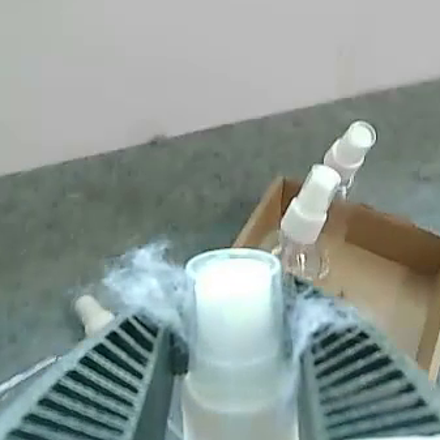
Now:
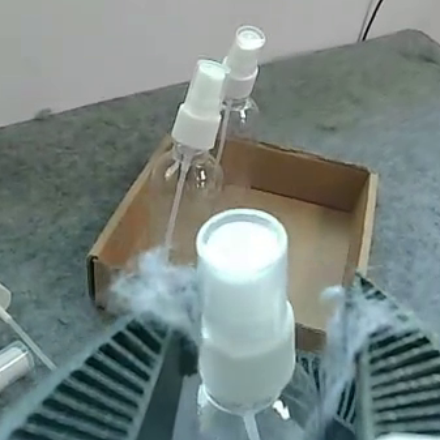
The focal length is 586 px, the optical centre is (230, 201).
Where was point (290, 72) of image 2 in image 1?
[392, 107]
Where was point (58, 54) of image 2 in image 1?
[177, 90]
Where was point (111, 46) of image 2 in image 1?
[226, 82]
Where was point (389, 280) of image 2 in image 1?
out of view
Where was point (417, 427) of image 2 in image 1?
on the gripper
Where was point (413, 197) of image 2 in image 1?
out of view
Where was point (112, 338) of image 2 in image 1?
on the gripper
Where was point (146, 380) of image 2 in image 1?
on the gripper
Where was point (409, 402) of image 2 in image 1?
on the gripper
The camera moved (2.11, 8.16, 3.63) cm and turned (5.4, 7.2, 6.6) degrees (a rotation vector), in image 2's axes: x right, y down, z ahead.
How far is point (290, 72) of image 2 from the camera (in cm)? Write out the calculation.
Match in image 1: (392, 107)
Lens distortion: small
With the camera's turn undone = (392, 107) rotated by (-5.4, -7.2, -6.6) degrees = (305, 151)
Shift in y = 151 − 72 = 79 px
Pixels from centre = 151 − 201 = -50 px
Depth = (focal length × move down − pixels from centre × move ahead) ÷ shift = (586 × 8.16 − (-50) × 3.63) ÷ 79 = (4781.76 − (-181.5)) ÷ 79 = 4963.26 ÷ 79 = 62.8 cm
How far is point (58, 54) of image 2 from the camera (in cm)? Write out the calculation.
Match in image 1: (177, 90)
Lens distortion: small
With the camera's turn undone = (177, 90) rotated by (-5.4, -7.2, -6.6) degrees = (93, 156)
Shift in y = 156 − 54 = 102 px
Pixels from centre = 156 − 201 = -45 px
Depth = (focal length × move down − pixels from centre × move ahead) ÷ shift = (586 × 8.16 − (-45) × 3.63) ÷ 102 = (4781.76 − (-163.35)) ÷ 102 = 4945.11 ÷ 102 = 48.5 cm
